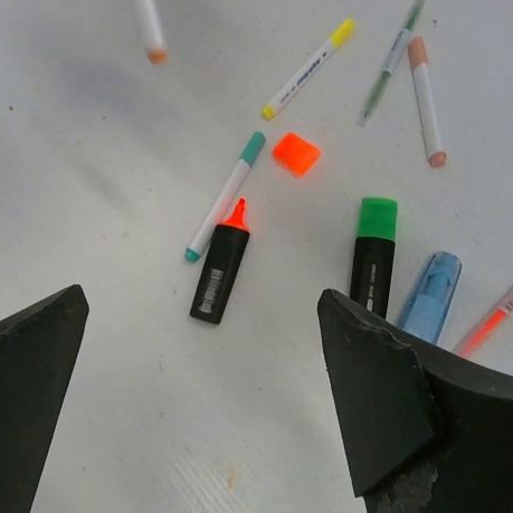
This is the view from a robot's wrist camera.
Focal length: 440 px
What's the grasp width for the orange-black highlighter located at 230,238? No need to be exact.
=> 3 cm
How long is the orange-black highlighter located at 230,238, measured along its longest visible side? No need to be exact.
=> 10 cm
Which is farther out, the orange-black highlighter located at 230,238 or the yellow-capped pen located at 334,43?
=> the yellow-capped pen
